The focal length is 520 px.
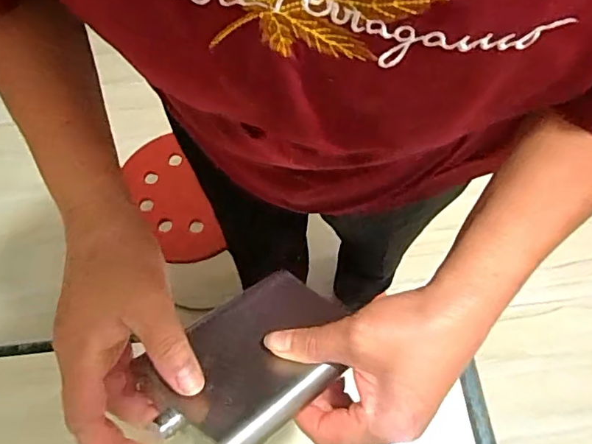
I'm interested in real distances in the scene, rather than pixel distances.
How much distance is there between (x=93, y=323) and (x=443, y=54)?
0.206 metres

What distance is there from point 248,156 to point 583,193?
7.95 inches

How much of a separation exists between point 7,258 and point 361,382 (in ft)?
5.149

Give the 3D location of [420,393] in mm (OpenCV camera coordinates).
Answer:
(64, 88, 271)

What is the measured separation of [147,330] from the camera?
0.887 ft

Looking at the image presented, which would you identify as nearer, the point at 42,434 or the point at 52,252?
the point at 42,434

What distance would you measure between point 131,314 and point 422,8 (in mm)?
199

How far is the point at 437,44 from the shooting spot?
193mm

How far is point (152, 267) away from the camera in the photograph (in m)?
0.275

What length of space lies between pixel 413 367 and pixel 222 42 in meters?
0.186

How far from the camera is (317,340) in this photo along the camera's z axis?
0.293 m

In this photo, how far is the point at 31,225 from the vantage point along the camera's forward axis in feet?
5.300

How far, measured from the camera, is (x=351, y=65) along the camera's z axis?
21.1cm

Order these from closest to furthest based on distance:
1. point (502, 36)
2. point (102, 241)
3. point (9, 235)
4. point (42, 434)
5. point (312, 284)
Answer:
point (502, 36), point (102, 241), point (42, 434), point (312, 284), point (9, 235)

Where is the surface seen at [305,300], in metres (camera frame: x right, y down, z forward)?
(0.007, 0.054, 0.362)

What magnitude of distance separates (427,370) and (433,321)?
0.025m

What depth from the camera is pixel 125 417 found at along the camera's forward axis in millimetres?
299

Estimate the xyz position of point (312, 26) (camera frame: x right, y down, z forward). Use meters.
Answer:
(0.006, -0.077, 0.202)

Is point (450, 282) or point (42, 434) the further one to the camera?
point (42, 434)

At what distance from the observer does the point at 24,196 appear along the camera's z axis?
5.311ft

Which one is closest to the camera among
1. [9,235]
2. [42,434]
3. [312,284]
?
[42,434]

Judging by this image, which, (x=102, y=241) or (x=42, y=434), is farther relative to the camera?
(x=42, y=434)

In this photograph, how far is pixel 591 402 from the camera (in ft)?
3.967
